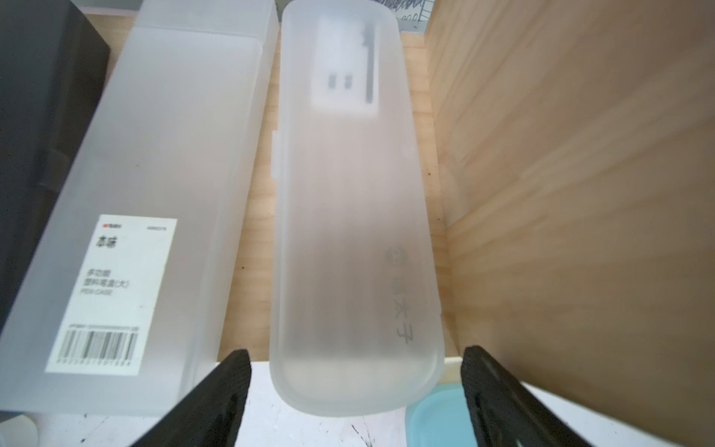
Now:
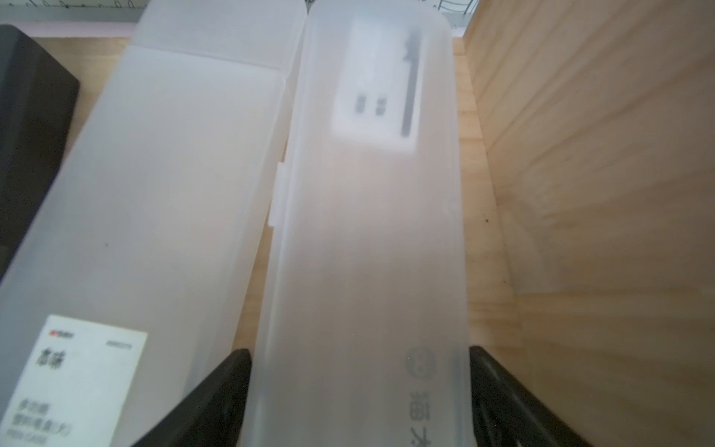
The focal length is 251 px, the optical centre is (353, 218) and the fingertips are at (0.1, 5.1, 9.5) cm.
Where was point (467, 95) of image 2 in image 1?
[423, 79]
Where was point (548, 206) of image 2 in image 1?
[463, 151]
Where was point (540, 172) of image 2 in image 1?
[460, 128]
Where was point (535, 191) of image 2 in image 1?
[457, 143]
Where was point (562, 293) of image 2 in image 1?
[468, 213]
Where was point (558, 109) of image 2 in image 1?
[468, 79]
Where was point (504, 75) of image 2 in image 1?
[444, 60]
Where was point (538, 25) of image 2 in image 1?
[460, 21]
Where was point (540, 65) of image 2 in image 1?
[461, 49]
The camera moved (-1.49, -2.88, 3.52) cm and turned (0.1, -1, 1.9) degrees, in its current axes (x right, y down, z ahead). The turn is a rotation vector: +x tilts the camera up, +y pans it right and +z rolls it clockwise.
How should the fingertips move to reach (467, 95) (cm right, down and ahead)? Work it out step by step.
Match in image 1: (423, 79)
Lens distortion: small
Without the rotation = (423, 79) rotated by (-0.1, 1, -1.9) degrees = (423, 77)
Shift in x = 423 − 467 = -44 px
Pixels from centre = 423 − 353 = 70 px
Depth = (focal length × move right − pixels from centre × move ahead) ÷ shift = (251 × (-1.49) − 70 × 3.52) ÷ (-44) = (-373.99 − 246.4) ÷ (-44) = -620.39 ÷ (-44) = 14.1 cm
Right of the camera ≈ 6.4 cm
Down from the camera ≈ -6.4 cm
Offset = (right, down, depth) − fingertips = (6.4, -6.4, 14.1) − (0.1, 5.1, 9.5) = (6.3, -11.5, 4.6) cm
Would the fingertips close on that exact spot? no
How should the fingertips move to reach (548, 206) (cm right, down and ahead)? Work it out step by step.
Match in image 1: (463, 151)
Lens distortion: small
Without the rotation = (463, 151) rotated by (-0.1, 1, -1.9) degrees = (466, 147)
Shift in x = 466 − 548 = -82 px
Pixels from centre = 466 − 353 = 113 px
Depth = (focal length × move right − pixels from centre × move ahead) ÷ shift = (251 × (-1.49) − 113 × 3.52) ÷ (-82) = (-373.99 − 397.76) ÷ (-82) = -771.75 ÷ (-82) = 9.4 cm
Right of the camera = (x − centre x) × depth ÷ focal length = (548 − 353) × 9.4 ÷ 251 = 7.3 cm
Down from the camera = (y − centre y) × depth ÷ focal length = (206 − 218) × 9.4 ÷ 251 = -0.4 cm
Offset = (right, down, depth) − fingertips = (7.3, -0.4, 9.4) − (0.1, 5.1, 9.5) = (7.2, -5.5, -0.1) cm
Would the fingertips close on that exact spot? no
